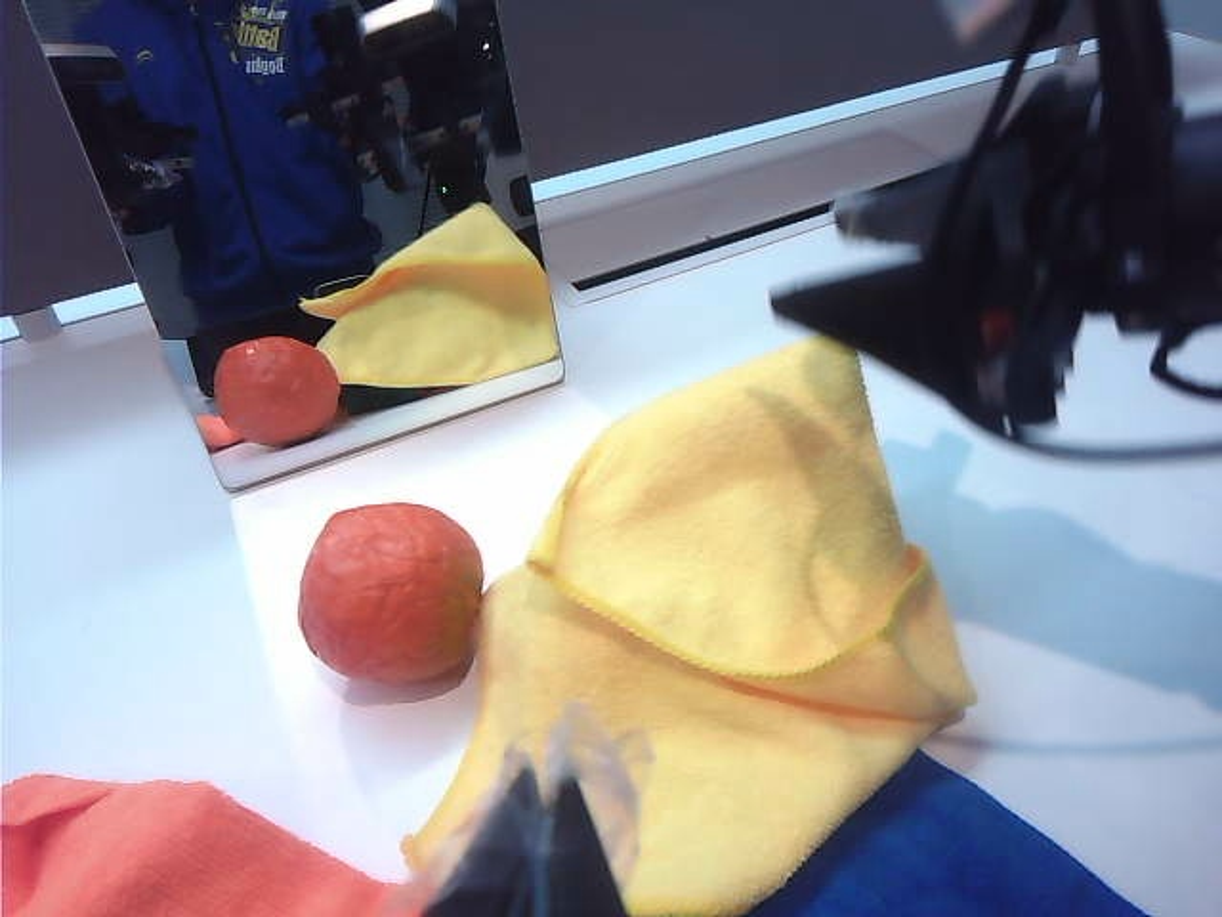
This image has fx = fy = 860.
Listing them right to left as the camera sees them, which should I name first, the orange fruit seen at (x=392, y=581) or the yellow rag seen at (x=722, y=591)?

the yellow rag

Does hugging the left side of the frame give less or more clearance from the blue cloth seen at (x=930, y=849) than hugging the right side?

more

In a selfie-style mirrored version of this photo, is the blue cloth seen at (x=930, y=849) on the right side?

no

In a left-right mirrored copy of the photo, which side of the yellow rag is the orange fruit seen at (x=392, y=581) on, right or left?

right

